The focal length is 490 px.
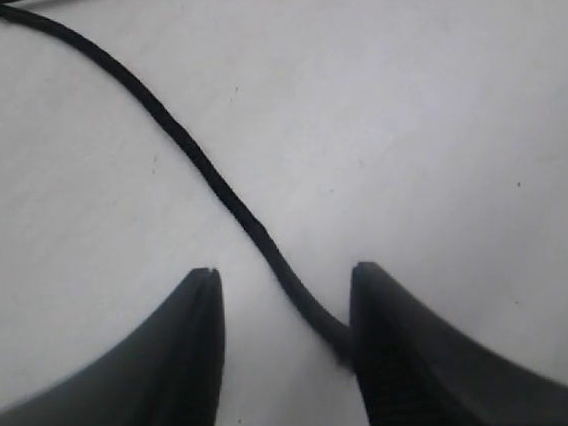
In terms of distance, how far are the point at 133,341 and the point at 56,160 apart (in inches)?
5.84

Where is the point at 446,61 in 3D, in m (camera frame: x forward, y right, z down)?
(0.219, 0.072, -0.067)

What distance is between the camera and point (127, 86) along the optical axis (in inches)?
8.41

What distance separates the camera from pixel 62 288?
0.19m

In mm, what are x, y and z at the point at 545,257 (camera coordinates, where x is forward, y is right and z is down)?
(198, 103, 17)

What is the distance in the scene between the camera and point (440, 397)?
63mm

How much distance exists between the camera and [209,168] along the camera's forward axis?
20.5 centimetres

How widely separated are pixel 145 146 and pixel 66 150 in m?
0.03

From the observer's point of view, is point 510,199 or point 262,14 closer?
point 510,199

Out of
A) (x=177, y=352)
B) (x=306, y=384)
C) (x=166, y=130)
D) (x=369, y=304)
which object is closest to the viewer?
(x=177, y=352)

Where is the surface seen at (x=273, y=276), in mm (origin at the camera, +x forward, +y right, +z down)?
(195, -4, 25)

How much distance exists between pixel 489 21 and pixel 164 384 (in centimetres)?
21.9

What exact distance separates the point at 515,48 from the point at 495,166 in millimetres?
58

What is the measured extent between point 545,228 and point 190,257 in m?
0.14

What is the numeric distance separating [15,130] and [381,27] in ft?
0.54

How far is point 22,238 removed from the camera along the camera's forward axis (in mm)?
199

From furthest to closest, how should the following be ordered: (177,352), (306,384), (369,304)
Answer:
(306,384) → (369,304) → (177,352)

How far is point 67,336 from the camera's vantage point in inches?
7.47

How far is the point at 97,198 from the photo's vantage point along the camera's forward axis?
0.664 feet

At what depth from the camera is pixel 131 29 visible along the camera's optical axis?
22.3 cm

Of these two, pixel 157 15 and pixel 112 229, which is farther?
pixel 157 15

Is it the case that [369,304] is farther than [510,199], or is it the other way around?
[510,199]

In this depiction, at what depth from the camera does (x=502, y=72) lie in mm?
218
